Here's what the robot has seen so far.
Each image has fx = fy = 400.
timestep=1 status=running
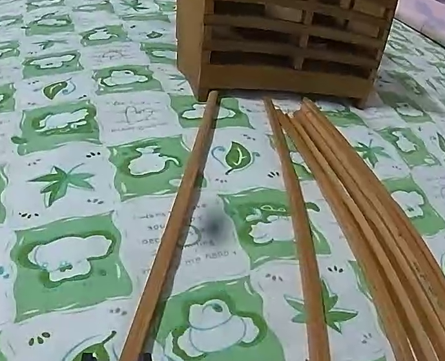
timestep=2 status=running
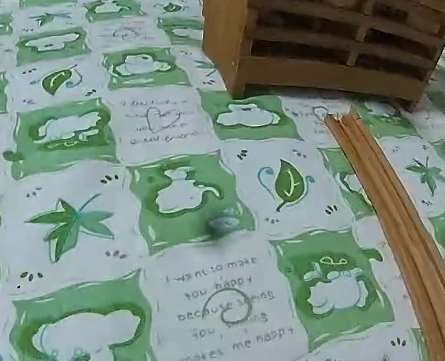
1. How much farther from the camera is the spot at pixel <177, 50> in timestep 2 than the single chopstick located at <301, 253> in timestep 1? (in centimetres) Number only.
6.6
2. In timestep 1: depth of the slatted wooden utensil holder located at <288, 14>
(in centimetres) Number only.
24.1
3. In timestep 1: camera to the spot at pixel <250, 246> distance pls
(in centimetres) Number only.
16.7
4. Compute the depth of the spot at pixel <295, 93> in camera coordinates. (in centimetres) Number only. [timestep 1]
28.8
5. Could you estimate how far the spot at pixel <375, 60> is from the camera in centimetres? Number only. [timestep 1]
27.9
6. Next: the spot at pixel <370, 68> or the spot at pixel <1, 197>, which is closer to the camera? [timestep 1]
spot at pixel <1, 197>
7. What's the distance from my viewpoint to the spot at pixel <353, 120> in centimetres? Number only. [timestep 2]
21.5
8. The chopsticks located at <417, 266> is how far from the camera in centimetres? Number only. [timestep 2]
15.4
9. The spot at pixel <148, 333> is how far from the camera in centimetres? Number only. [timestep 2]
11.3
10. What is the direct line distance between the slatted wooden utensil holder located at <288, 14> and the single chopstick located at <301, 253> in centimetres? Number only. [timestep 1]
15.6
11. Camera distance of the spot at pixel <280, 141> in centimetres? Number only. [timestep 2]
19.1
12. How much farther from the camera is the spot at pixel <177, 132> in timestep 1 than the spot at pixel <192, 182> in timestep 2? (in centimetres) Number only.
6.2
